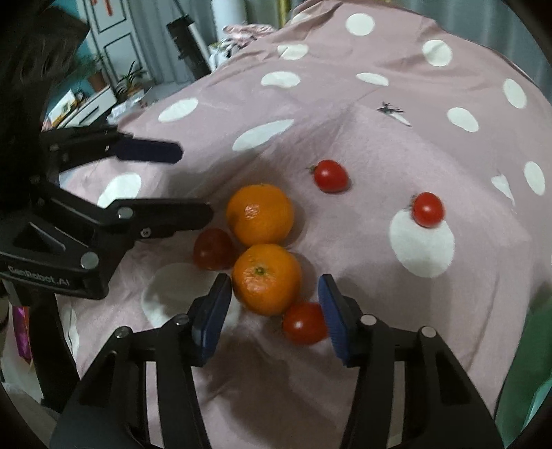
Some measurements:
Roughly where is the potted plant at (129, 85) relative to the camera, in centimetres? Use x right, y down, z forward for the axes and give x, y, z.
-143.9, -136.4, 132.8
